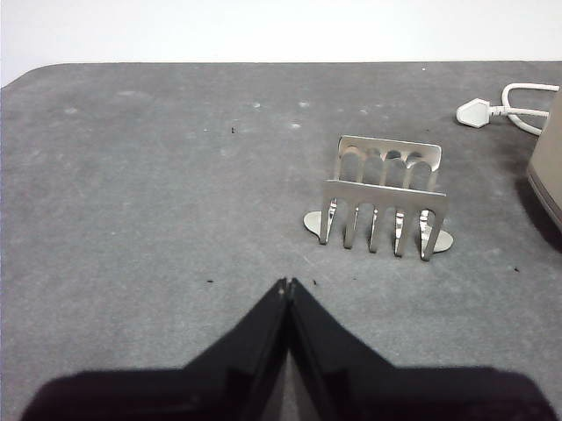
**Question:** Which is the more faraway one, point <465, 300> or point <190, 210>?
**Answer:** point <190, 210>

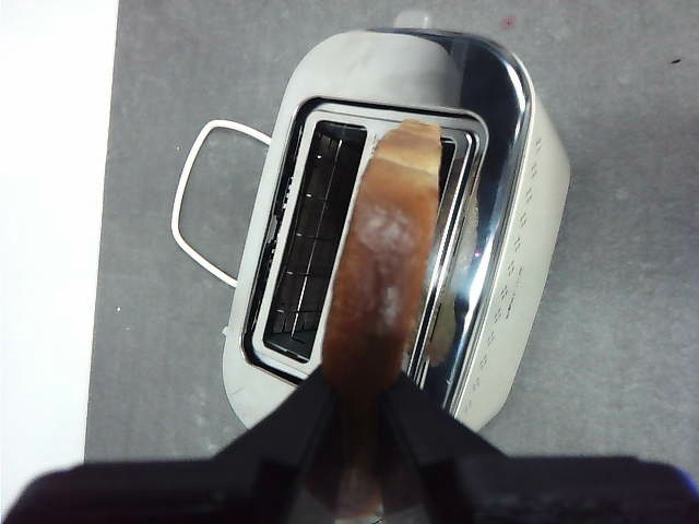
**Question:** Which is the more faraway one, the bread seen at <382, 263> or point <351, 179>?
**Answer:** point <351, 179>

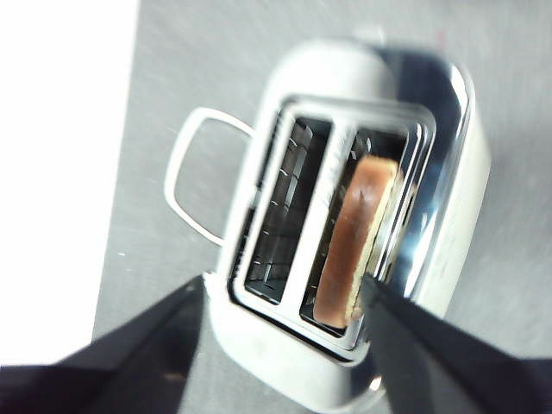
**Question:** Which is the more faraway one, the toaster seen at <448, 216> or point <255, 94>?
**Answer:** point <255, 94>

